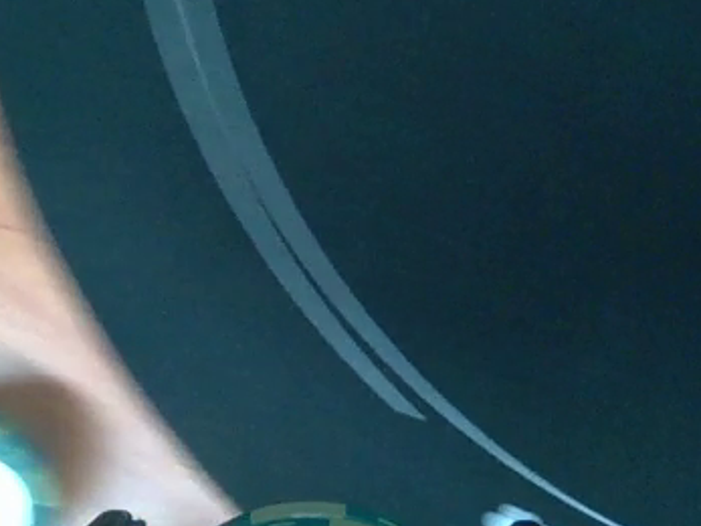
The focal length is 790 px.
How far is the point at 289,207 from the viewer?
0.182 metres

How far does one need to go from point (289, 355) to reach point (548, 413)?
2.43 inches

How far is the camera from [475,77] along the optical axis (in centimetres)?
18.3

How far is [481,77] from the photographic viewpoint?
0.183 metres

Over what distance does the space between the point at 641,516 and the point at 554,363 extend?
0.139 feet

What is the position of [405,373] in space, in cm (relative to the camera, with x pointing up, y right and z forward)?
(-2.6, 1.2, 18.4)

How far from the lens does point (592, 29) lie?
0.184 metres

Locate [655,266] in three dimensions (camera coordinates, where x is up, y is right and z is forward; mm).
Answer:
(-1, 70, 186)

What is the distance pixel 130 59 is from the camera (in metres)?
0.180

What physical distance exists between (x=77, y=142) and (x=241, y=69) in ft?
0.135

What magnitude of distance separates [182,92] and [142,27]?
0.017 metres

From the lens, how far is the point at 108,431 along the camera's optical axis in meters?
0.184

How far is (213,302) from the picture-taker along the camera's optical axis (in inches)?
7.16

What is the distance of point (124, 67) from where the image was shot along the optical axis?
0.180 meters

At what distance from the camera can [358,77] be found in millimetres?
182

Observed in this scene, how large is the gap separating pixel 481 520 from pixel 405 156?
87 millimetres

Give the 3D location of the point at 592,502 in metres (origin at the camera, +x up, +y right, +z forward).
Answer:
(-0.056, 0.057, 0.187)
